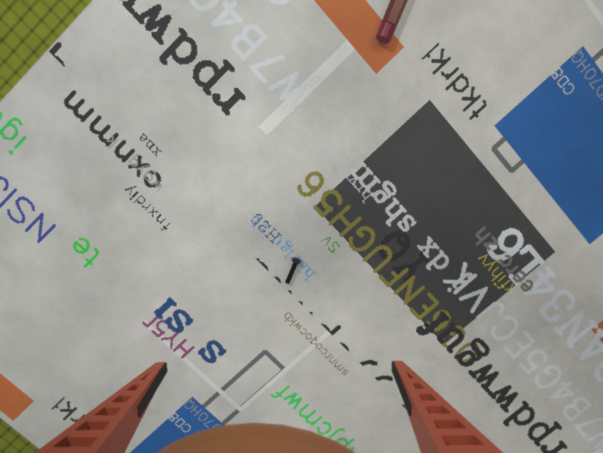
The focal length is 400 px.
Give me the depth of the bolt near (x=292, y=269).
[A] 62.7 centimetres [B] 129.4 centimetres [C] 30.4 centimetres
C
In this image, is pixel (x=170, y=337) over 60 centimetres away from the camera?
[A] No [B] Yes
A
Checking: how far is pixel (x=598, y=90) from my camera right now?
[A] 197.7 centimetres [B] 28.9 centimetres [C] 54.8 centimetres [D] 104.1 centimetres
B
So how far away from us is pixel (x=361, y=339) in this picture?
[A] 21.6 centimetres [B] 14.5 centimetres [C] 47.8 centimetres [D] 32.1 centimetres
D
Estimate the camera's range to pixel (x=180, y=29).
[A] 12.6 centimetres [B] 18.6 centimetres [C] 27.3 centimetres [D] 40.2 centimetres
C
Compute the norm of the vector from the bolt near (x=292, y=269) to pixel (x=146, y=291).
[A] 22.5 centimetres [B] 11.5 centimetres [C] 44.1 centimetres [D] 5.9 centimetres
B
